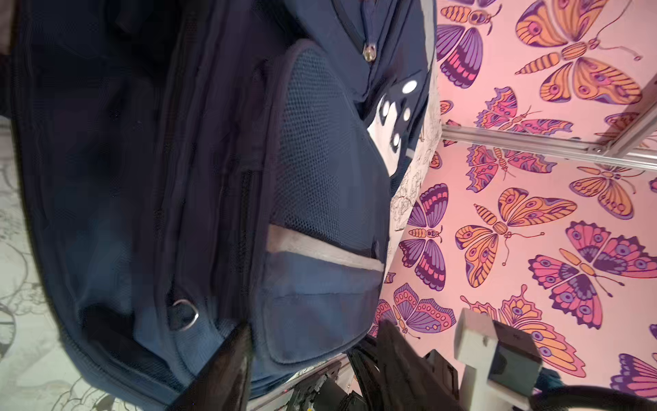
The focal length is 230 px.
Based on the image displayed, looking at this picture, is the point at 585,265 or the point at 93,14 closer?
the point at 93,14

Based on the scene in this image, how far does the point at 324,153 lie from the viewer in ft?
0.427

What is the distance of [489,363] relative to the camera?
0.522 ft

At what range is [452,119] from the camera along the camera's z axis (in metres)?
0.752

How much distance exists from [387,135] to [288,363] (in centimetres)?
22.0

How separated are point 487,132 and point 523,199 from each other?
0.718ft

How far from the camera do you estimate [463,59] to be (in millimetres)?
546

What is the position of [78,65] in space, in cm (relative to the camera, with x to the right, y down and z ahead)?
(-10.4, -5.5, 9.9)

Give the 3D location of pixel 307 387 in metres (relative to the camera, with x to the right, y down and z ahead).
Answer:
(-0.021, 0.349, 0.458)

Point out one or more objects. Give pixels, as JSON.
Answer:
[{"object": "mesh side pocket", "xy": [313, 142]}]

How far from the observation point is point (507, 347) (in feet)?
0.509

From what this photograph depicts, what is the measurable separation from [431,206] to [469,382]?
0.681 meters

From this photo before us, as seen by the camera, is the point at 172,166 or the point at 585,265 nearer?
the point at 172,166

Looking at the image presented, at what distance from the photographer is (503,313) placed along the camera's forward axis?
1.998ft

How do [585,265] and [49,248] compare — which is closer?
[49,248]

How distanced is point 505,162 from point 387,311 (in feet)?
1.883

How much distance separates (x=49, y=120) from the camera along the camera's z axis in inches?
3.79

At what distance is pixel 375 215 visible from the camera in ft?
0.720
